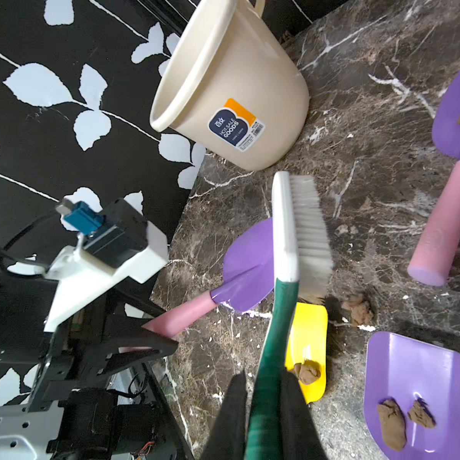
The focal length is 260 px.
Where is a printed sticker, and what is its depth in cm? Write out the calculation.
Pixel: (235, 125)
Endpoints: (217, 111), (256, 140)
Size in the image = √((256 − 217)² + (140 − 111)²) = 49 px
Real size ≈ 6.6 cm
Distance = focal length × real size / size in the image = 260 × 6.6 / 49 = 35.0 cm
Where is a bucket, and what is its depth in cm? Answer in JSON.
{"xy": [232, 90], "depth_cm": 31.9}
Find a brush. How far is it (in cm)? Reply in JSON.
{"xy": [304, 264], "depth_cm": 11.1}
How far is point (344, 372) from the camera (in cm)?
24.2
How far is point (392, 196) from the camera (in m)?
0.26
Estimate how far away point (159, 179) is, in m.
0.69
